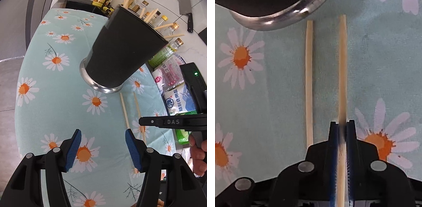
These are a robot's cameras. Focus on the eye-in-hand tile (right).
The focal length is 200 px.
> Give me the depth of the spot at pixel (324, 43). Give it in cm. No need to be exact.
The depth is 14 cm.
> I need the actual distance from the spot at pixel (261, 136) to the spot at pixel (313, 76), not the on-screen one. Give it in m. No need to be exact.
approx 0.07 m
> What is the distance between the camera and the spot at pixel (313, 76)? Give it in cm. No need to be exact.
The camera is 15 cm from the spot at pixel (313, 76).
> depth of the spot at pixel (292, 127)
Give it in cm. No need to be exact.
Roughly 16 cm from the viewpoint.
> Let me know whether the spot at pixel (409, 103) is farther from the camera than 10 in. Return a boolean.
false
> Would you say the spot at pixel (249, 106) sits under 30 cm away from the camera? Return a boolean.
true
